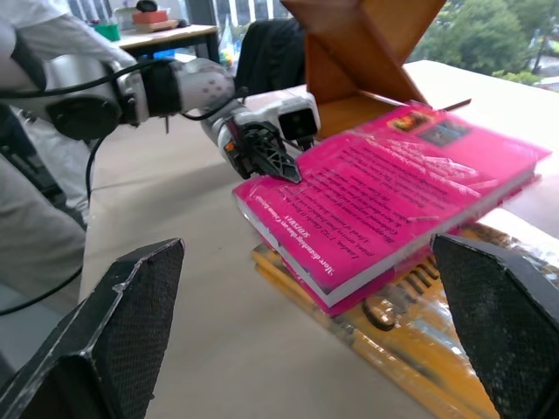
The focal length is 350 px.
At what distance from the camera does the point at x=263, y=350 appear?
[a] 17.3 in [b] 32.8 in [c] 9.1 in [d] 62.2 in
c
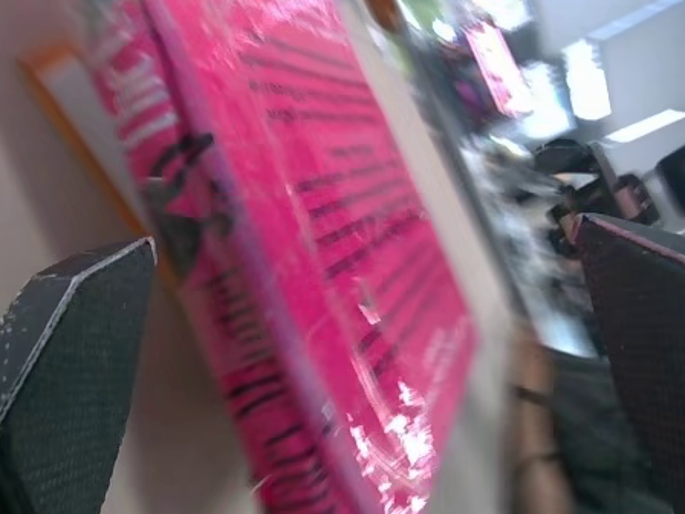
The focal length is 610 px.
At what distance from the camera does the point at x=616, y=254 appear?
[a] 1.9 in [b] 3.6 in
b
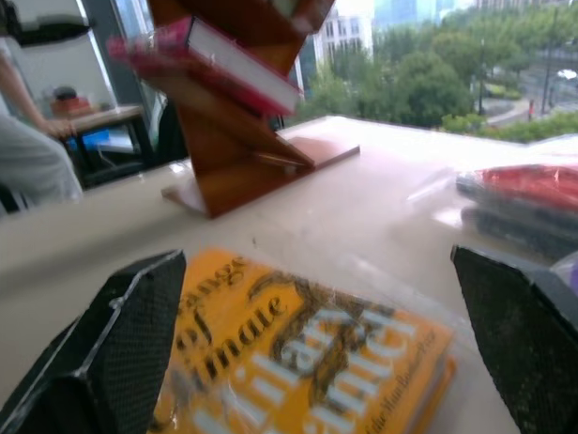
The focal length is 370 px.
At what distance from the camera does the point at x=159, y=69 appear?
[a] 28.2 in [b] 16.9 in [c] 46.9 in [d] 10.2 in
b
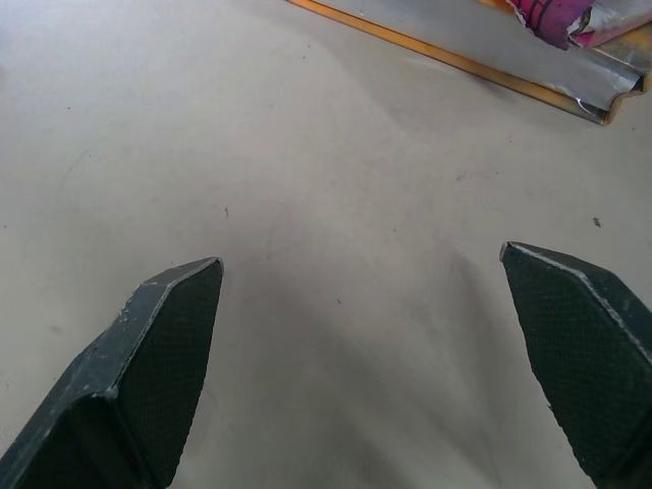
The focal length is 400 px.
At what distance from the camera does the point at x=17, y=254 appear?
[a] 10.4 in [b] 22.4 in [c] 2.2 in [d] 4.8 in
d
